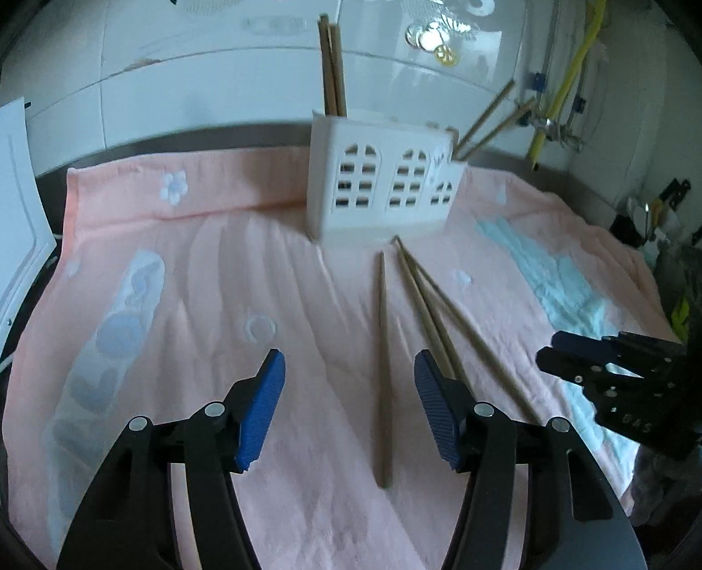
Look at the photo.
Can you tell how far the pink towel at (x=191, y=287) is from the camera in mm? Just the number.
232
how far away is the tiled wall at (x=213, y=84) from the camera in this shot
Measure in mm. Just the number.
254
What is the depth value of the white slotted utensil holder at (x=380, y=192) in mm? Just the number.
283
